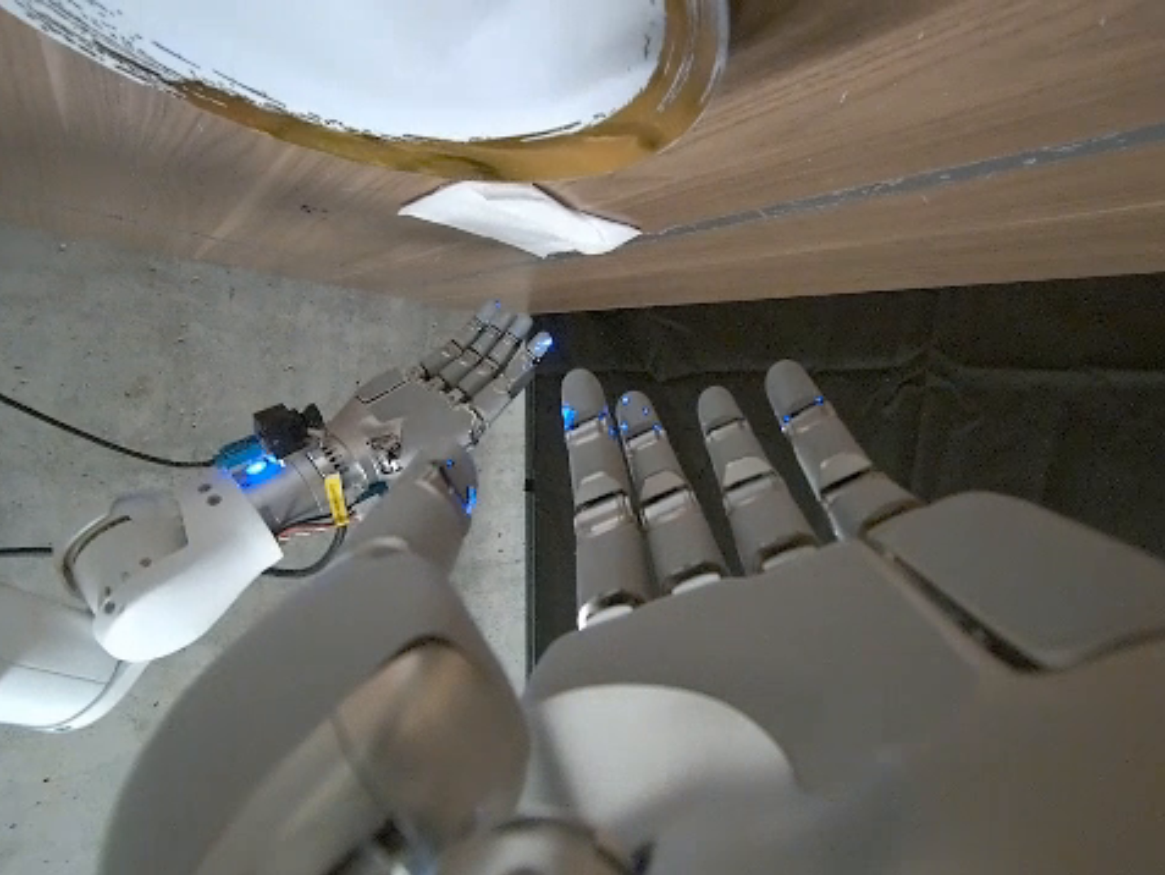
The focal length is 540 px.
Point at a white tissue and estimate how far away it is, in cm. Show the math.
Position in the image: (565, 233)
Endpoints: (437, 190), (617, 246)
Size in the image = sqrt((617 - 437)**2 + (246 - 190)**2) = 189 px
Real size ~ 15.7 cm
Distance from the camera = focal length * real size / size in the image = 540 * 15.7 / 189 = 44.9 cm
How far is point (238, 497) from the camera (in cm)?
36.2
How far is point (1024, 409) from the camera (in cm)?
47.5
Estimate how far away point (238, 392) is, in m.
0.875
